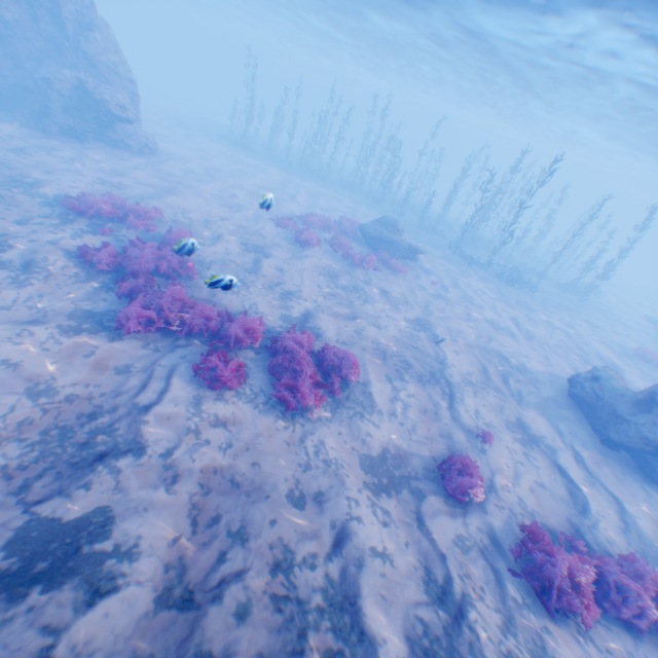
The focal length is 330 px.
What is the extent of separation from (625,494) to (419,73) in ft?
151

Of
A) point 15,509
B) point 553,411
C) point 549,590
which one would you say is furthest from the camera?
point 553,411

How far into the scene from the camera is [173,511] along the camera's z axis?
4824 millimetres

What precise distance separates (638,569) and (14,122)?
30.0 m

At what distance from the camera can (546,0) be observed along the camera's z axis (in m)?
14.7

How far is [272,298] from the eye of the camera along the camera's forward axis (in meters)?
11.3

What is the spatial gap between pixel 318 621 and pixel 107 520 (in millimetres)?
3047

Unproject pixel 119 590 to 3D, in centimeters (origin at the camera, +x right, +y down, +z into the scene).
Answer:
(-232, 290, 364)

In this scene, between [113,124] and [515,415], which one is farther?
[113,124]

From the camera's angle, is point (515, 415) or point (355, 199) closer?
point (515, 415)

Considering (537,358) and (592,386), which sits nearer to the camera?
(592,386)

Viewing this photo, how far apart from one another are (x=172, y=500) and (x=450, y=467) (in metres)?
5.66

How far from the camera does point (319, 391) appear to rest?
8.34m

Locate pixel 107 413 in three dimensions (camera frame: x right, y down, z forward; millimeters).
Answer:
(-4080, 1562, 6059)

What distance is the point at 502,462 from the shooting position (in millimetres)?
8367

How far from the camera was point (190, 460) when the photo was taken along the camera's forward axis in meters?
5.75

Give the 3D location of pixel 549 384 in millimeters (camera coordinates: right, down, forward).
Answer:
(8546, 2132, 12750)

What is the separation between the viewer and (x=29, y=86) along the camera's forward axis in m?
17.6

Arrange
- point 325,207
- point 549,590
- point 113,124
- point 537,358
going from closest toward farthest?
point 549,590 → point 537,358 → point 113,124 → point 325,207

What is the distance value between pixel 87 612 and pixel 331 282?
39.2 feet

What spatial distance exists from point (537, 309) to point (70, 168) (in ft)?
85.4

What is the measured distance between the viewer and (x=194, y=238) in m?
13.2

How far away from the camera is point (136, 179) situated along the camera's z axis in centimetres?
1653
